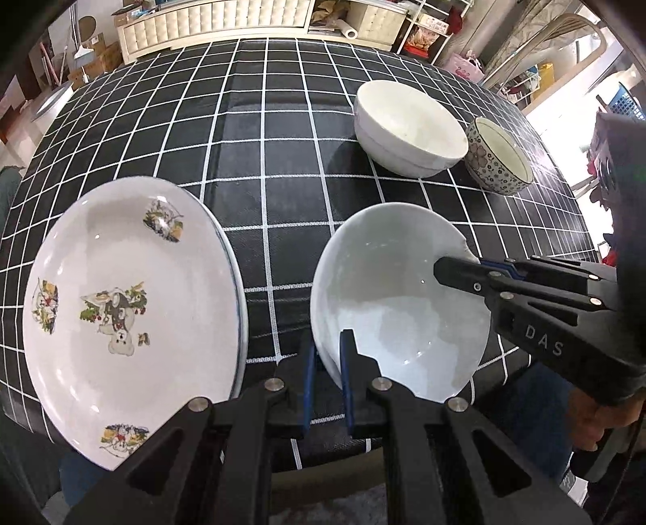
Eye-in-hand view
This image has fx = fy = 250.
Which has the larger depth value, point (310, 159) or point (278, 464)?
Point (310, 159)
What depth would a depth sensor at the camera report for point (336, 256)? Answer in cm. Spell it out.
Thirteen centimetres
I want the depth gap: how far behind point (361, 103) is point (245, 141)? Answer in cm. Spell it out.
Four centimetres
